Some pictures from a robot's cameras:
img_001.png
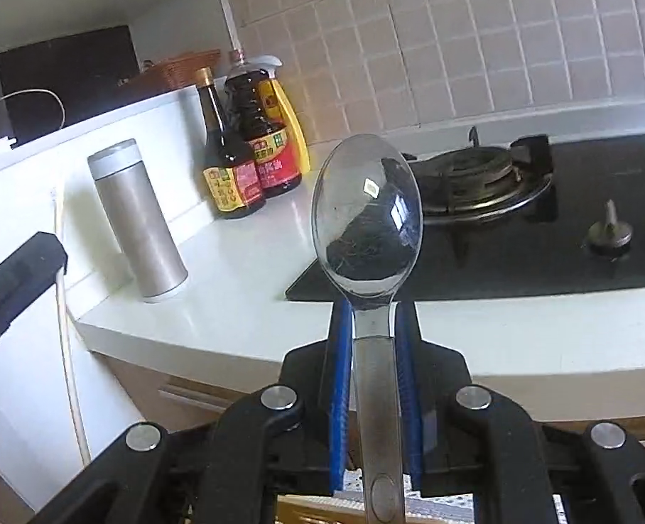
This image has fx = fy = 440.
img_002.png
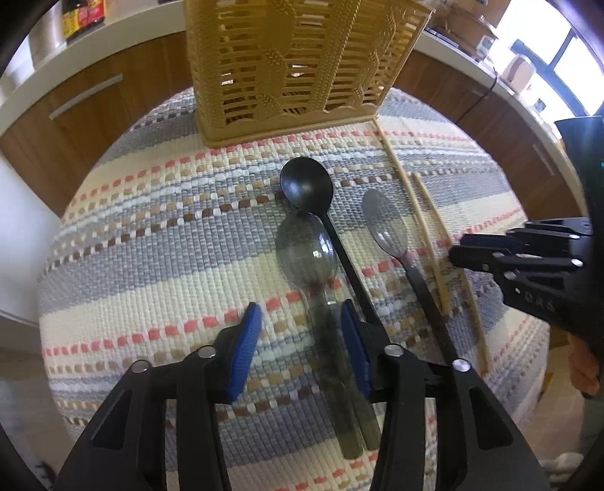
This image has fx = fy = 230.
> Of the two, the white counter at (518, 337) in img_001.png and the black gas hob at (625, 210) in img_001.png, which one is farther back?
The black gas hob
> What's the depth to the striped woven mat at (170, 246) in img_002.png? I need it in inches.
5.1 in
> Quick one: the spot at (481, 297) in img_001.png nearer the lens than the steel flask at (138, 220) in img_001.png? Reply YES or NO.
YES
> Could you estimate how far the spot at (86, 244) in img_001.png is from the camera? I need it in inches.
23.0 in
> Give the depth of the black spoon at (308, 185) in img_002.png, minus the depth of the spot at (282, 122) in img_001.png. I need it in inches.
-25.9 in
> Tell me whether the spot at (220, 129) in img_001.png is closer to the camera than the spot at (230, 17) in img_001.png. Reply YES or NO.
YES
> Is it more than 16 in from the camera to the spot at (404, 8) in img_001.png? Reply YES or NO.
YES
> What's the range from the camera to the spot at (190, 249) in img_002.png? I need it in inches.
5.2 in
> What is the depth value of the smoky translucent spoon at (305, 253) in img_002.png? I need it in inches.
5.5 in
